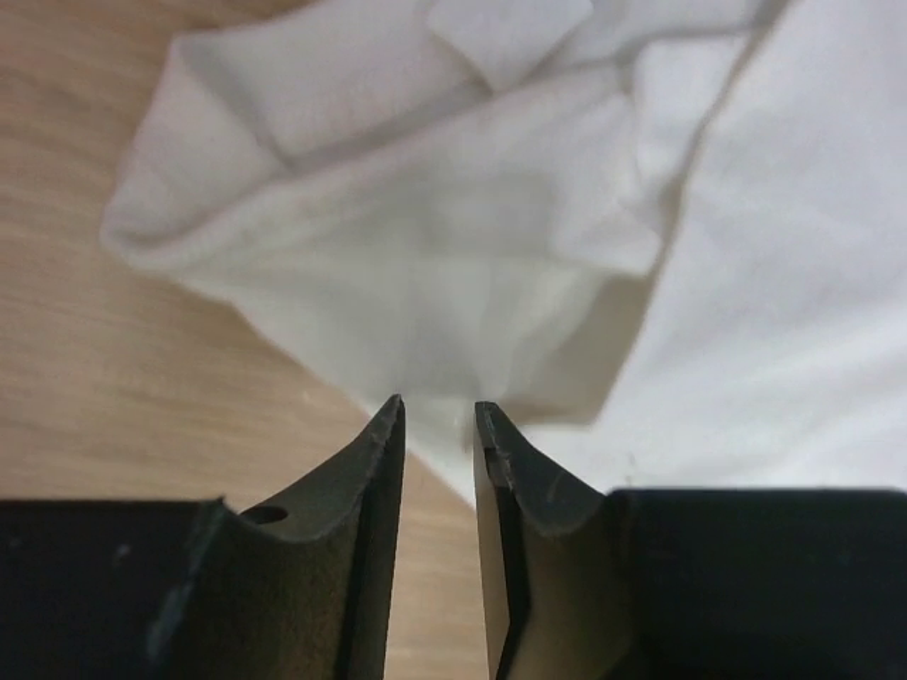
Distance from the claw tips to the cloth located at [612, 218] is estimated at seven centimetres.
